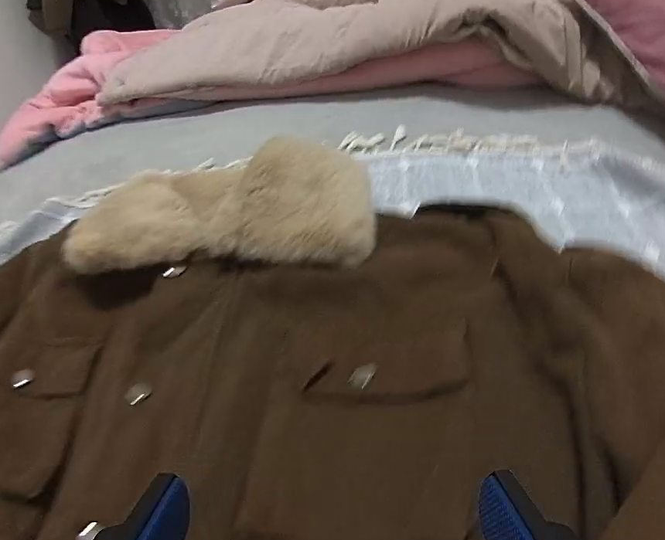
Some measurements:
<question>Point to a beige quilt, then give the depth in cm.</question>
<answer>(358, 11), 58.8 cm</answer>
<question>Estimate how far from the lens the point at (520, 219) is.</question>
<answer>That's 33.5 cm.</answer>
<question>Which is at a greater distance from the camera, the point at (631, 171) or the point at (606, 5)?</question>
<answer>The point at (606, 5) is the more distant one.</answer>
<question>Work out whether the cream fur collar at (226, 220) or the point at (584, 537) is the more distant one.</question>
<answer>The cream fur collar at (226, 220) is farther.</answer>
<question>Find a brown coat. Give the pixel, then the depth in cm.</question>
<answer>(335, 351), 27.7 cm</answer>
